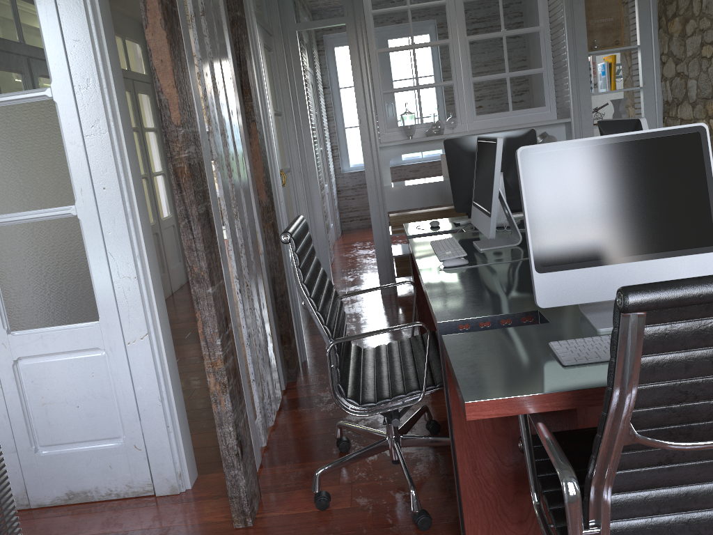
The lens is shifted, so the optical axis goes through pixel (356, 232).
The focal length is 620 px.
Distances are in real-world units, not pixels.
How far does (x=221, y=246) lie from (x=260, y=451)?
90 cm

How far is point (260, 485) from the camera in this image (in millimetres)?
2433

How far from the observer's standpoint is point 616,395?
989 mm

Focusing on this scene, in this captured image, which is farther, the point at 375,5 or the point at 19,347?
the point at 375,5

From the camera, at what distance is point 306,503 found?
227 centimetres

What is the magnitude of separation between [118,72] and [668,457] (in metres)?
2.11

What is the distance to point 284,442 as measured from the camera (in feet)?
9.05

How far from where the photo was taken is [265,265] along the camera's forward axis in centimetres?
321

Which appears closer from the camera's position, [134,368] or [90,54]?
[90,54]

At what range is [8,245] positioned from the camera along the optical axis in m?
2.32

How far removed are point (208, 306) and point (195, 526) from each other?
2.75ft

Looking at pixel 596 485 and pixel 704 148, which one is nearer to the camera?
pixel 596 485

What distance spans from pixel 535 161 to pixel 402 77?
366cm

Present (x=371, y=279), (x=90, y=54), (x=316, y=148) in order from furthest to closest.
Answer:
(x=316, y=148) > (x=371, y=279) > (x=90, y=54)

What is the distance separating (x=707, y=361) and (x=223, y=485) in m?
2.01

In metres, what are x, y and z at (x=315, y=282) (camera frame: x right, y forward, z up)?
(-0.15, 2.22, -0.18)

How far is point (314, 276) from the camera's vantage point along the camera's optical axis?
2.22 meters

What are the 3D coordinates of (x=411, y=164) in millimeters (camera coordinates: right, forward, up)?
(759, 8562, 948)

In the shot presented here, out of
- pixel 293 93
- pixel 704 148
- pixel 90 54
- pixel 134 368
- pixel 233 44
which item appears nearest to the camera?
pixel 704 148

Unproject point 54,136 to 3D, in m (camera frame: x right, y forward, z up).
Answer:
(-1.10, 2.25, 0.35)

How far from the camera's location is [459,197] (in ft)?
11.0

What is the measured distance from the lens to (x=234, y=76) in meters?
3.04

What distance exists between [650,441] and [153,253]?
1899mm
